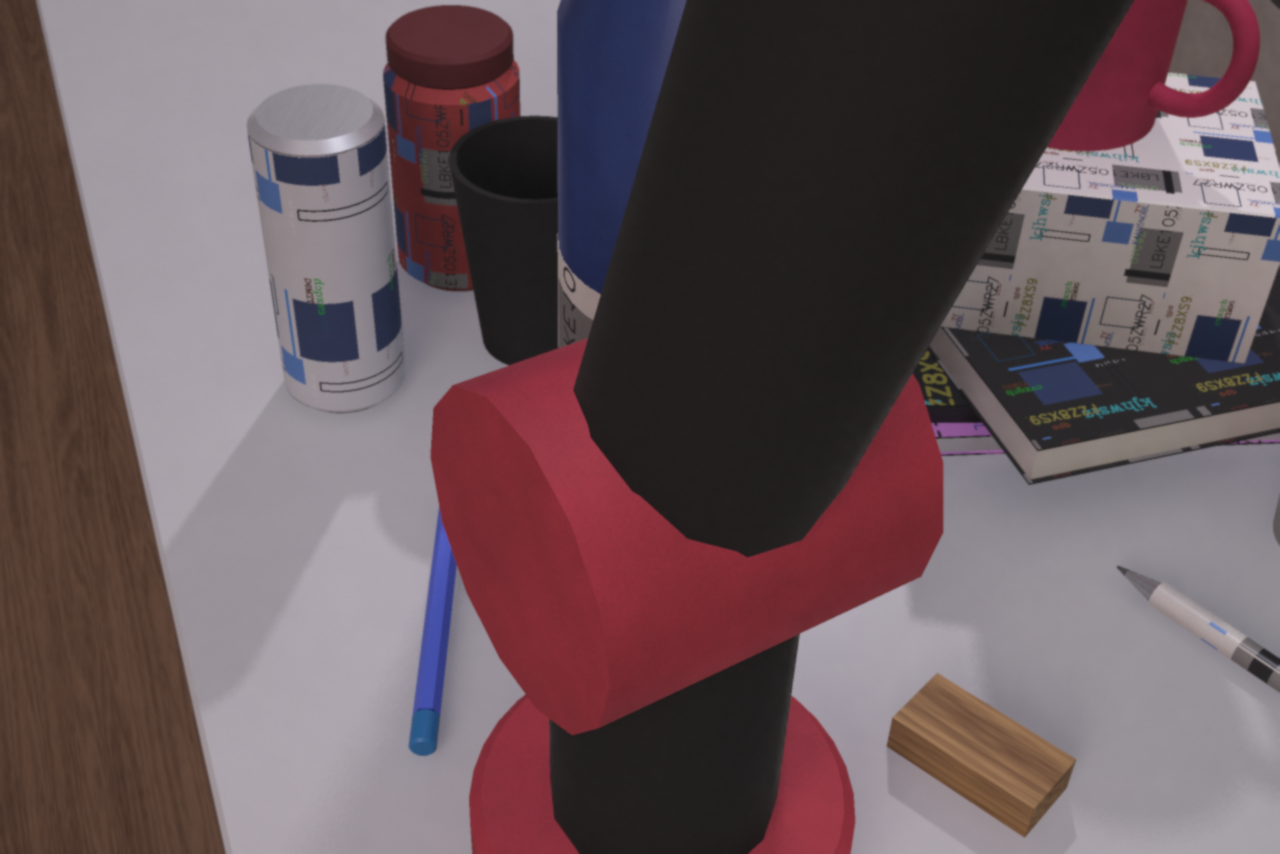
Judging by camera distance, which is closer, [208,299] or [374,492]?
[374,492]

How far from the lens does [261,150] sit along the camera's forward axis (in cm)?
60.0

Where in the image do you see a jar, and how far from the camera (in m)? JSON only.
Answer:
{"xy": [429, 114], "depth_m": 0.685}

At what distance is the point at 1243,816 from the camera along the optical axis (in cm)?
53.2

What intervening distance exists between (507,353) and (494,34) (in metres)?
0.140

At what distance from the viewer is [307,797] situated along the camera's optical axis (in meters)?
0.526

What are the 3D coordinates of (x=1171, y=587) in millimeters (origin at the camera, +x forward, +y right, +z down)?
(599, 203, 61)

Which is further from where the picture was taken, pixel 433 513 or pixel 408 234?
pixel 408 234

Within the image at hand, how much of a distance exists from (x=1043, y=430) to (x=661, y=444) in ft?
1.070

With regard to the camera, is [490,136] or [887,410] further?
[490,136]

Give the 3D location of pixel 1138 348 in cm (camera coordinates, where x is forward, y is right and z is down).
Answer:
(66.5, 21.1, -3.3)

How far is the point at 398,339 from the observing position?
67.5 centimetres

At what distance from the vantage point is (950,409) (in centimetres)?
66.5

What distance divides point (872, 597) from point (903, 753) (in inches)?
6.12

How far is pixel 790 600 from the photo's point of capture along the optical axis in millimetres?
381

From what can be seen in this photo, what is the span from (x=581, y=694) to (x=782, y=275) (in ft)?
0.452

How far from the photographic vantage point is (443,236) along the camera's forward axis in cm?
72.5

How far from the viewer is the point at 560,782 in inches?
18.27

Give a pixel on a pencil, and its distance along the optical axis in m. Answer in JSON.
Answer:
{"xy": [433, 647], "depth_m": 0.567}
